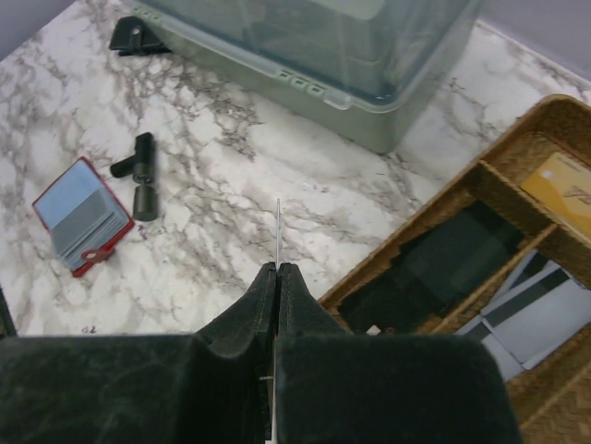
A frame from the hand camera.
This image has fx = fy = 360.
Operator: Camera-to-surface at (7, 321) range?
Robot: 0.475 m from the camera.
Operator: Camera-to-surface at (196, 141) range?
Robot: 0.495 m from the camera.
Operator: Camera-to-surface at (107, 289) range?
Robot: 0.452 m from the camera.
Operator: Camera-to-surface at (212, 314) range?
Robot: 0.407 m from the camera.
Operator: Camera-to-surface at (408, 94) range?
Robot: 0.314 m from the camera.
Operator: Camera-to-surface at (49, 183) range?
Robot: 0.539 m from the camera.
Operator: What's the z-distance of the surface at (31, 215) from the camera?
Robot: Close to 0.526 m.
